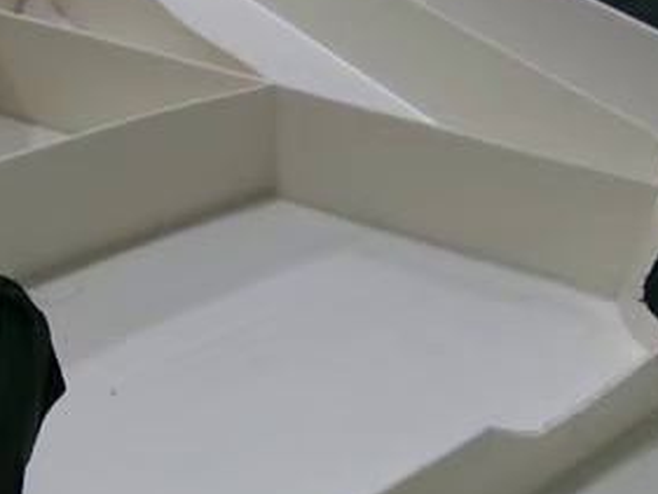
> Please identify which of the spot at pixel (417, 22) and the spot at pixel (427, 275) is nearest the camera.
The spot at pixel (427, 275) is closer.
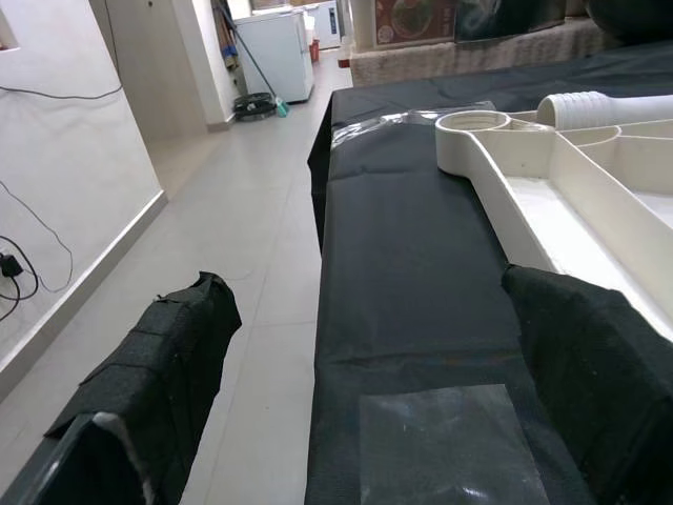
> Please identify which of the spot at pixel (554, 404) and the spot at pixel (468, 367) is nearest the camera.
The spot at pixel (554, 404) is closer.
